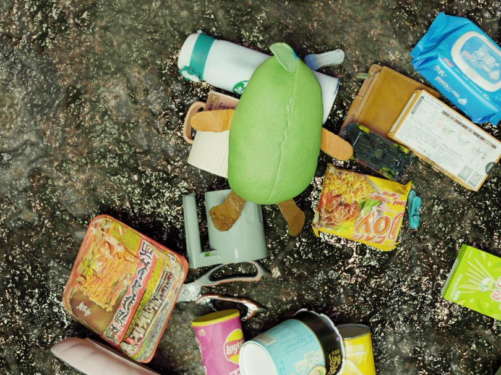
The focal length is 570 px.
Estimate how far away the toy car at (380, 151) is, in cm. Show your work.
Edge pixels: (339, 133), (408, 167)
True size across the view ≈ 10.6 cm
Size in the image = √((408 - 339)² + (167 - 133)²) = 77 px
Depth = focal length × true size / size in the image = 570 × 10.6 / 77 = 78.5 cm
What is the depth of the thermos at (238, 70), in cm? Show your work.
Edge pixels: (184, 41), (338, 89)
True size across the view ≈ 22.8 cm
Size in the image = √((338 - 184)² + (89 - 41)²) = 161 px
Depth = focal length × true size / size in the image = 570 × 22.8 / 161 = 80.7 cm
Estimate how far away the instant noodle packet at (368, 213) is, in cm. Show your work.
Edge pixels: (319, 198), (403, 217)
True size across the view ≈ 12.5 cm
Size in the image = √((403 - 319)² + (217 - 198)²) = 86 px
Depth = focal length × true size / size in the image = 570 × 12.5 / 86 = 82.8 cm
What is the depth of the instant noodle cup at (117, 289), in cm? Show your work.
Edge pixels: (145, 235), (102, 338)
True size across the view ≈ 16.2 cm
Size in the image = √((145 - 102)² + (338 - 235)²) = 112 px
Depth = focal length × true size / size in the image = 570 × 16.2 / 112 = 82.4 cm
